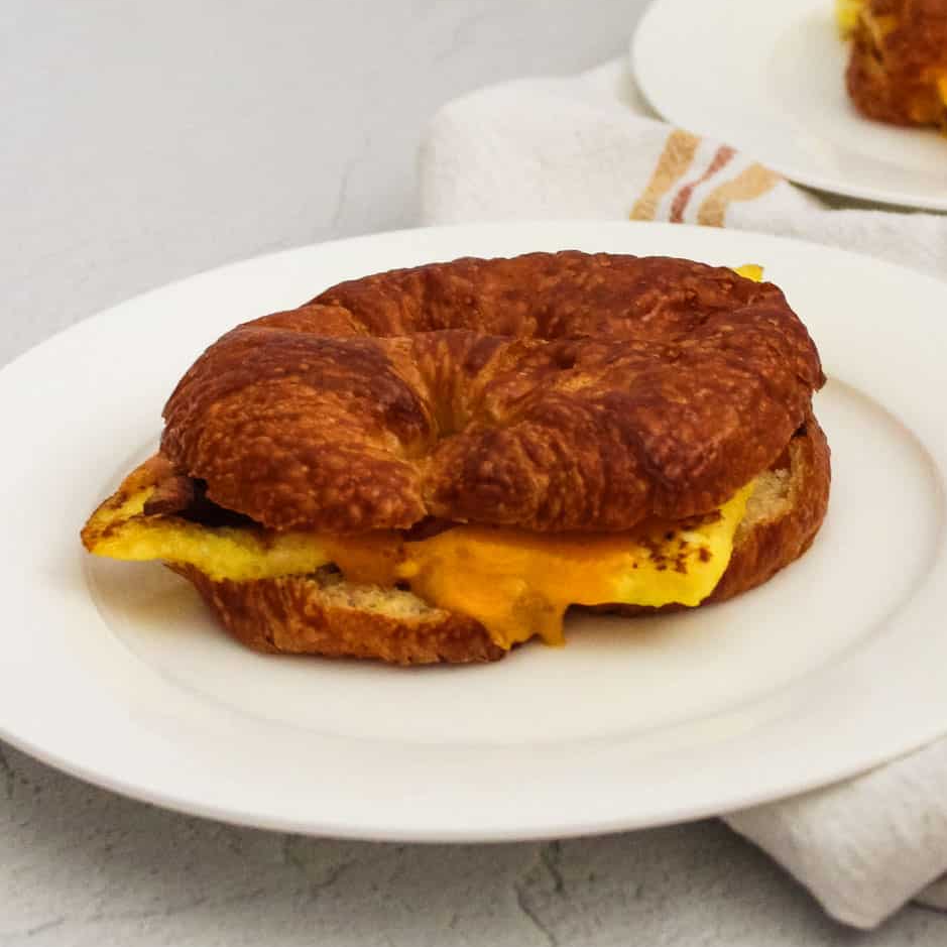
The croissant sandwich at pixel column 485, row 454 — real length?
15.1 centimeters.
